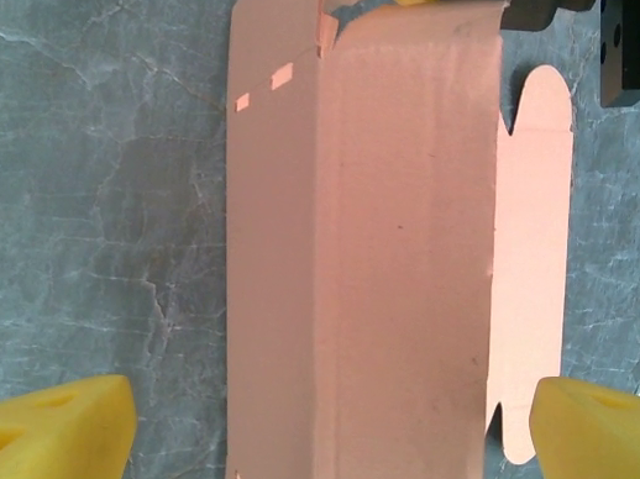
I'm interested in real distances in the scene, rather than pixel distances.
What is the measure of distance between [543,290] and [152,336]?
0.199 meters

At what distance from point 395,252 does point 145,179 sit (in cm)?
13.3

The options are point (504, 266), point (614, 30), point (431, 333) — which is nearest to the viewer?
point (431, 333)

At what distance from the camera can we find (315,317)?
0.361 feet

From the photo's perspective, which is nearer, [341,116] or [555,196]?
[341,116]

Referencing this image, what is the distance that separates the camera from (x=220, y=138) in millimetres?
204

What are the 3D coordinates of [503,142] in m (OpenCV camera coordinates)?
(0.092, -0.049, 0.240)

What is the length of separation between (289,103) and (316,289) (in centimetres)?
4.8

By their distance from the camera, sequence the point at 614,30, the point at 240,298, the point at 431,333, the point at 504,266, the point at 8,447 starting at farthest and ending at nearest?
the point at 504,266 → the point at 240,298 → the point at 614,30 → the point at 431,333 → the point at 8,447

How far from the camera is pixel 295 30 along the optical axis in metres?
0.119

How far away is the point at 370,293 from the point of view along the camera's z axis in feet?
0.341

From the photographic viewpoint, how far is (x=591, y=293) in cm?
27.3

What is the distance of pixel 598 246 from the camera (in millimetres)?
270

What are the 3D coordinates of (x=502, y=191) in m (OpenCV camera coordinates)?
(0.092, -0.024, 0.243)

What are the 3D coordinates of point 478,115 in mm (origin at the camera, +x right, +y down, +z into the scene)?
(31, -24, 92)

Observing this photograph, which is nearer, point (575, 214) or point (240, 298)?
point (240, 298)

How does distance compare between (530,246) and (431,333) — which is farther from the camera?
(530,246)

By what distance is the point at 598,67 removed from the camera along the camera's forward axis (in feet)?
0.828

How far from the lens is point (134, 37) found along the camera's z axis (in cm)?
18.8

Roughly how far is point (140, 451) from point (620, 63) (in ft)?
0.754

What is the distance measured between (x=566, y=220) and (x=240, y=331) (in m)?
0.184

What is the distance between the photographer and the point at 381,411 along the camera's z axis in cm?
10.6

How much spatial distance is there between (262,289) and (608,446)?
103mm
